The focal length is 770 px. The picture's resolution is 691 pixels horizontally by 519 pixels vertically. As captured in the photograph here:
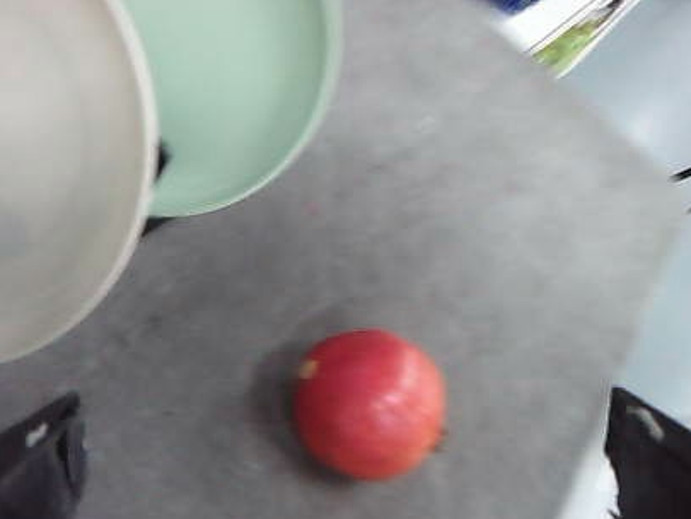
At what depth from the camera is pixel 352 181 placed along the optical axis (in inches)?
23.83

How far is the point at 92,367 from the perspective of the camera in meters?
0.411

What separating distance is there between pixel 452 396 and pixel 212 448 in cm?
17.8

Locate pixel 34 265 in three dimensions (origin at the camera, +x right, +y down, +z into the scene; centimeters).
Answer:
(-13.8, 0.3, 34.7)

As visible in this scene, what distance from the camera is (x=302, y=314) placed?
0.501 metres

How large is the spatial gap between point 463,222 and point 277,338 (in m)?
0.229

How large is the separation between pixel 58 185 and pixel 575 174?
0.564 meters

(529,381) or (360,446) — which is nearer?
(360,446)

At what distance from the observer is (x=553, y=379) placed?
1.901 ft

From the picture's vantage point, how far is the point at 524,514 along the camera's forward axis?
493mm

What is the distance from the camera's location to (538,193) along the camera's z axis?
2.372ft

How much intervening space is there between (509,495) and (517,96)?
465mm

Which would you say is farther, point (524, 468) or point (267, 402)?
point (524, 468)

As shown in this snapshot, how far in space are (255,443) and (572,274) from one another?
0.356 metres

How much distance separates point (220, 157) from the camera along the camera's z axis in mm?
461

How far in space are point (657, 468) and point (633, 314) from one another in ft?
1.999

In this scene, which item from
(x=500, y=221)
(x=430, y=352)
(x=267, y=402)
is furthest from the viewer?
(x=500, y=221)

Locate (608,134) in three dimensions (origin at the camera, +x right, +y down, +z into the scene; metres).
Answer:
(0.295, -0.141, 0.867)

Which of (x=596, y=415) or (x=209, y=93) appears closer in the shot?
(x=209, y=93)

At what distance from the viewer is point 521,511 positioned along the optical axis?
492 millimetres

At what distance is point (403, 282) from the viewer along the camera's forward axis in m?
0.564

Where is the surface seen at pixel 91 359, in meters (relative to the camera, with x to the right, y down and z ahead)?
(-0.134, 0.053, 0.413)

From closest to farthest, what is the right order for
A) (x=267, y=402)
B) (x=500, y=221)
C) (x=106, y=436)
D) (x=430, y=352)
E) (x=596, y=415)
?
(x=106, y=436), (x=267, y=402), (x=430, y=352), (x=596, y=415), (x=500, y=221)
